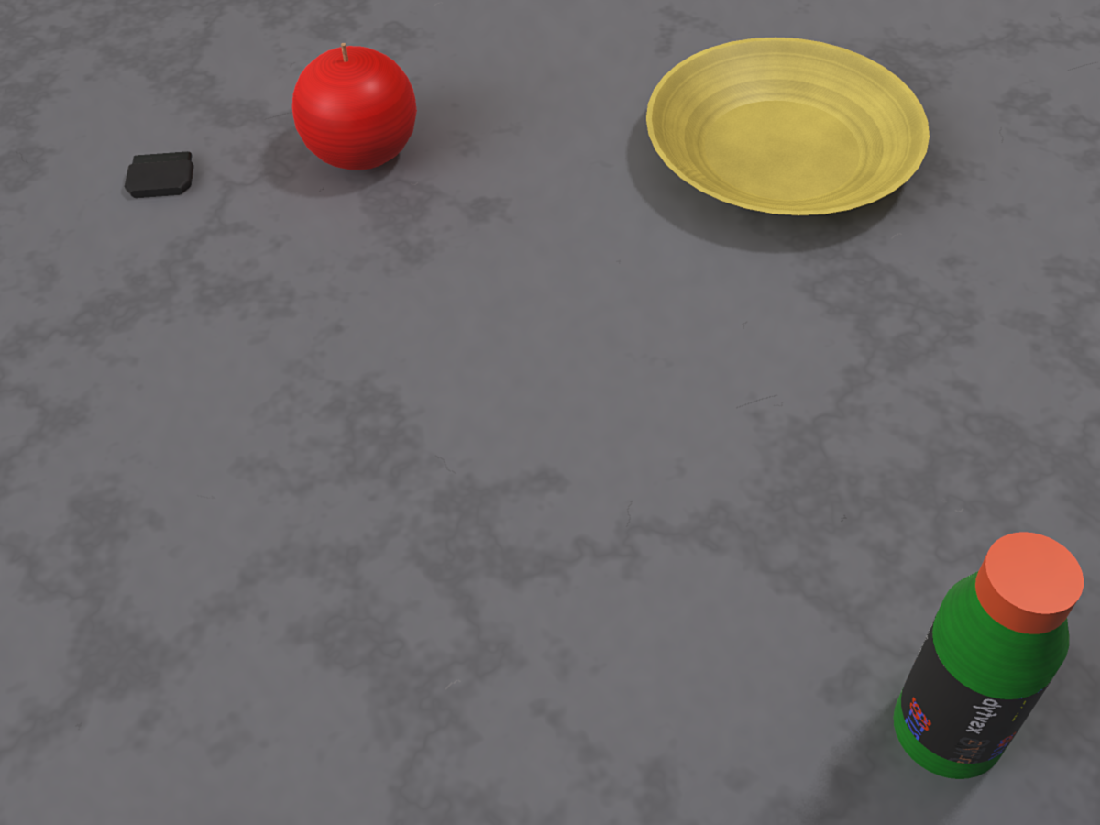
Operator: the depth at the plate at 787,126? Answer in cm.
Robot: ~70.3 centimeters
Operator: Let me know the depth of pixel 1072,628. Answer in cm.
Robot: ~50.4 centimeters
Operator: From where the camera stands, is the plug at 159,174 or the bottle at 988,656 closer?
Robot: the bottle
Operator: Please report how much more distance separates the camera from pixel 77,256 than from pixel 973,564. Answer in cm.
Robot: ~13.0 centimeters
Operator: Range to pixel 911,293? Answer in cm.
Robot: ~62.4 centimeters
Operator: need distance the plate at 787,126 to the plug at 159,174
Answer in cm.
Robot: ~35.6 centimeters
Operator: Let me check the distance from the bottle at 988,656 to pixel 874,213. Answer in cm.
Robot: ~32.4 centimeters
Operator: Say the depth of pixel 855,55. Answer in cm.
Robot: ~71.1 centimeters
